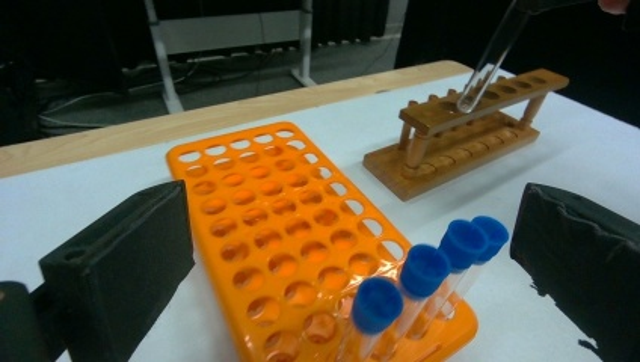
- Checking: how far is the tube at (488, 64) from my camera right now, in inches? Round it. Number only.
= 9
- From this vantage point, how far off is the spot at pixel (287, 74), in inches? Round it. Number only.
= 81
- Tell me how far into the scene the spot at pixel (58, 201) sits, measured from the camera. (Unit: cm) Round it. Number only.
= 29
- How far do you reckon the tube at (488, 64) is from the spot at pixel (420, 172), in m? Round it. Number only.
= 0.13
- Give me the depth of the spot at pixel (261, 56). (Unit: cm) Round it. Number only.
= 225
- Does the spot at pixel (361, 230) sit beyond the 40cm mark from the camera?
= No.
